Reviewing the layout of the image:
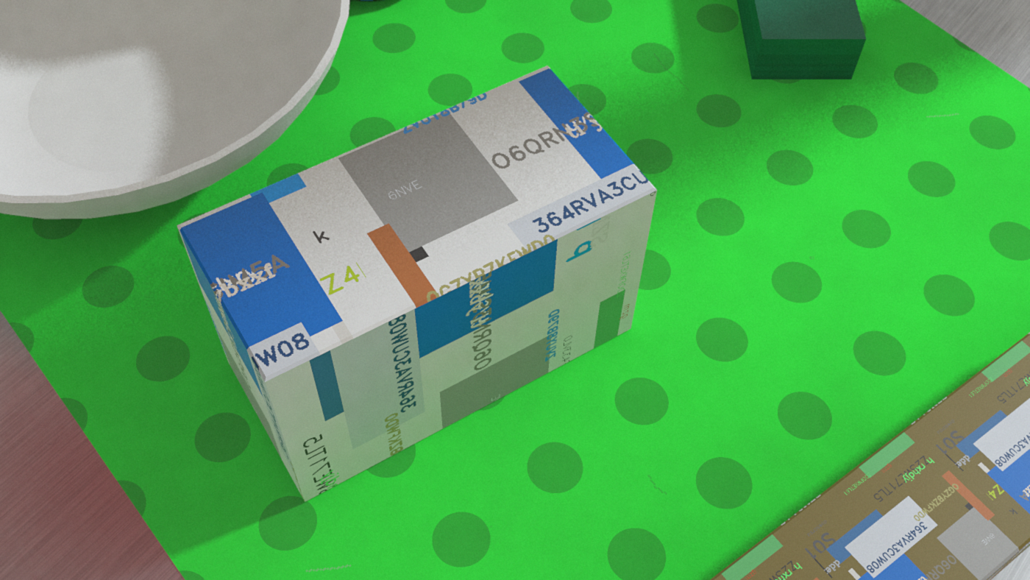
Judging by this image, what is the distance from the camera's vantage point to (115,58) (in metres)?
0.46

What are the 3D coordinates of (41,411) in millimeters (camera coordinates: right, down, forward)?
(-158, 40, 376)

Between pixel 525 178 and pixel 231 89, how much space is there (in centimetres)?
17.4

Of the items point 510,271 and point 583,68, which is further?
point 583,68

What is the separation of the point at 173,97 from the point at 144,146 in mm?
27

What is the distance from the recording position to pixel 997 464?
0.33 meters

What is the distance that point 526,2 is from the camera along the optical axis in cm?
49.3

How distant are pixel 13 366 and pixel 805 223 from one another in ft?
0.95

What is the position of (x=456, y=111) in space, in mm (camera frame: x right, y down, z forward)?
(-18, -55, 349)

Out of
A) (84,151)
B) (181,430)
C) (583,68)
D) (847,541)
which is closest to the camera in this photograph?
(847,541)

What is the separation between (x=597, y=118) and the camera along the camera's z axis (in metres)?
0.46

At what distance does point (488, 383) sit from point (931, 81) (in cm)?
23.9

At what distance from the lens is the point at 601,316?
1.236 ft

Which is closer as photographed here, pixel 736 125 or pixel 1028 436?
pixel 1028 436

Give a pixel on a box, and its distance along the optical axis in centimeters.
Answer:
(424,274), 31.5 centimeters

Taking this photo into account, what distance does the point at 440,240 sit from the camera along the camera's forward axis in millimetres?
321

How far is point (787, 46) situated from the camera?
1.487 feet

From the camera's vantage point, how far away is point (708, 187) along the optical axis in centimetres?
43.5
